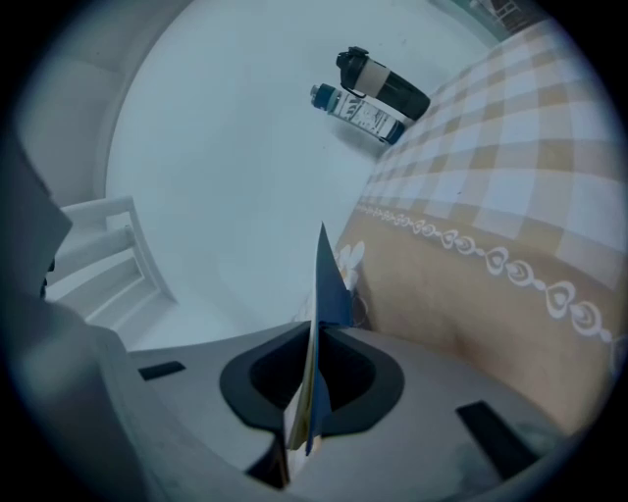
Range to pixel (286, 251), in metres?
Approximately 0.504 m.
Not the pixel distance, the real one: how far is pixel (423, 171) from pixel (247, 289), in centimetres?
That's roughly 65.6 cm.
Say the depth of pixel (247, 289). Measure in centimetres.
56.7 cm or so.
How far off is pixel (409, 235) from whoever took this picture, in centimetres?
That's 16.0 cm.
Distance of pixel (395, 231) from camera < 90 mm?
No.
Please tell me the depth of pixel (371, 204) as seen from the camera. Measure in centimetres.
32.0 cm.
